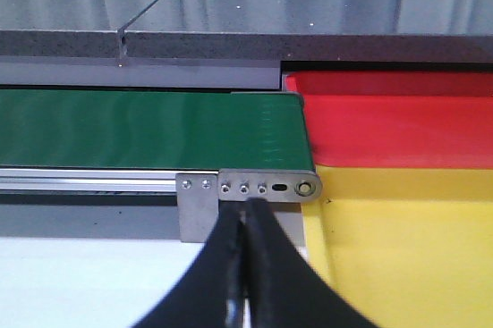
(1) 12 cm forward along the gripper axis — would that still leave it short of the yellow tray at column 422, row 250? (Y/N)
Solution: Y
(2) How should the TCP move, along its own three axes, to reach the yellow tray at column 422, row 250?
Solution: It's 0.142 m to the right, 0.156 m down and 0.199 m forward.
